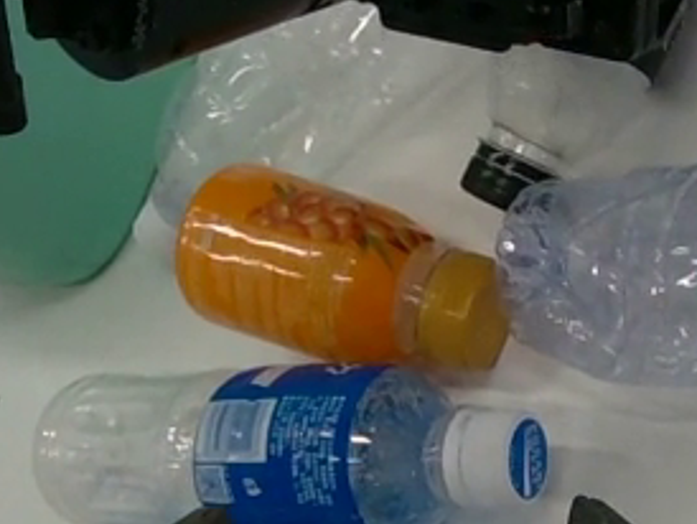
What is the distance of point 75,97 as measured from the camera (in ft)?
1.61

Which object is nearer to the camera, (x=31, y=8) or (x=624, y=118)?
(x=31, y=8)

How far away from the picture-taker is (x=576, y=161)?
355 millimetres

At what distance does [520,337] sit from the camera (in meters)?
0.32

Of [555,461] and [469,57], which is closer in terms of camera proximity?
[555,461]

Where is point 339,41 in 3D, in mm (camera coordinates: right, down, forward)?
(-3, -89, 428)

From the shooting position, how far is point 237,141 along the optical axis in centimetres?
43.2

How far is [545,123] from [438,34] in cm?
6.5

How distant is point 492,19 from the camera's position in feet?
0.92

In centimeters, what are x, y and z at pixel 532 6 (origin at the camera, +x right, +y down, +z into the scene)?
(4.8, -6.5, 26.7)

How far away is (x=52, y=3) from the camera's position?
192 mm

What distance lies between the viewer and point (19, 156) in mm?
479

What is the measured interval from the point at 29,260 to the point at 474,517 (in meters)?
0.28

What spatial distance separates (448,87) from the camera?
42.4 centimetres

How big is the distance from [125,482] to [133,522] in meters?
0.02

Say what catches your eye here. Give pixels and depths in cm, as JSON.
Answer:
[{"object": "orange bottle", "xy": [329, 265], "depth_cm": 34.0}]

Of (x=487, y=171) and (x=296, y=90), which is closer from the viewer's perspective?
(x=487, y=171)

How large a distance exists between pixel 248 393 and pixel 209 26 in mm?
157
